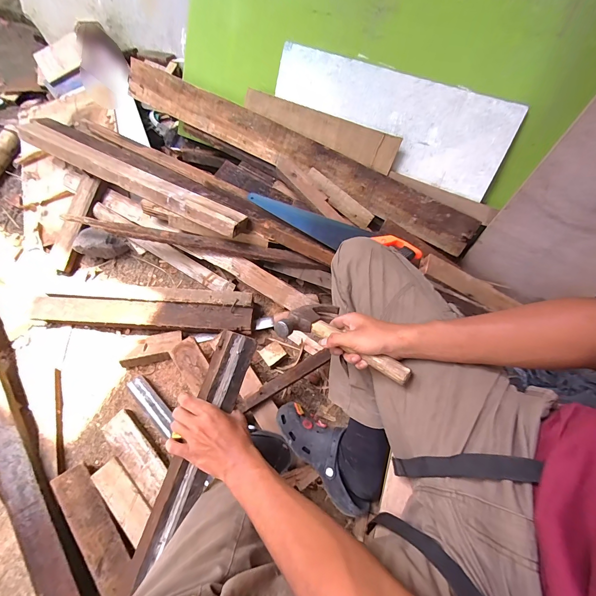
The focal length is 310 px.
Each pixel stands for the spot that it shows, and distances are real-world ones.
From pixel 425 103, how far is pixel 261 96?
1.355 ft

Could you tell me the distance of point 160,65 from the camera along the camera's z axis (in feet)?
3.445

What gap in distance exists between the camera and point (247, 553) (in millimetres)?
362

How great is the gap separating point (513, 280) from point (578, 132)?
0.353 meters

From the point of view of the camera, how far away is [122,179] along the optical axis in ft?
2.629

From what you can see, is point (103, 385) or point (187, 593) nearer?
point (187, 593)

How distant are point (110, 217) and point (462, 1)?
39.58 inches

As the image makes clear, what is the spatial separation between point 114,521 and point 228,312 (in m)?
0.482

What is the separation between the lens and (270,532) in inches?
12.85

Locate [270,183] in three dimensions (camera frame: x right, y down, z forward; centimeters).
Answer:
(-7.6, -31.9, 87.1)

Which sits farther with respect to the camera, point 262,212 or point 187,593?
point 262,212

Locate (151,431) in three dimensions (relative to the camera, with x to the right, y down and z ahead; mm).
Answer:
(-341, 310, 723)

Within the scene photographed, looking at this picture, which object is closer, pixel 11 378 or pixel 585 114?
pixel 585 114

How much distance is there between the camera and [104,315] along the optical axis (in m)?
0.788

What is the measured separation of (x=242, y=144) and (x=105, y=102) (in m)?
0.533

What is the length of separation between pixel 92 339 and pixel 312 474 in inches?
25.37

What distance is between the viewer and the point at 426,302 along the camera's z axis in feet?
1.649

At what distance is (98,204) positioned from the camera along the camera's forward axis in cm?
88.6

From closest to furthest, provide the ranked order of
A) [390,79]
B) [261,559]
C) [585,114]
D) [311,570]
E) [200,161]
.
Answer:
1. [311,570]
2. [261,559]
3. [585,114]
4. [390,79]
5. [200,161]

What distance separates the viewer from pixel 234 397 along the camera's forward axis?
1.627 feet

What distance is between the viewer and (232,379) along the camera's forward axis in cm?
49.1

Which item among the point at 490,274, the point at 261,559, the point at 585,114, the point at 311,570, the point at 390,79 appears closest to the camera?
the point at 311,570

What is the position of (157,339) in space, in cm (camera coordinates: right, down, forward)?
(-35.3, 10.3, 78.0)
